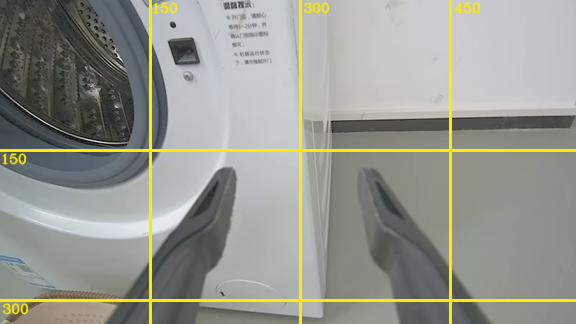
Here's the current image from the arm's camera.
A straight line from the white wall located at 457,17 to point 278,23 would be 0.70 metres long.
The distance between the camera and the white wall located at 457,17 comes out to 0.73 metres.
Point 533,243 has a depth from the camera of 0.61 metres.
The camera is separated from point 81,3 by 0.62 metres.
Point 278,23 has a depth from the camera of 0.22 metres.
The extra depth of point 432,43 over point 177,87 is 0.48 metres.
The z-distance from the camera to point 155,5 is 0.25 metres.
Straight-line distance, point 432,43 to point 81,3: 0.80 metres.
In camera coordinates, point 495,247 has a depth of 0.61 metres.
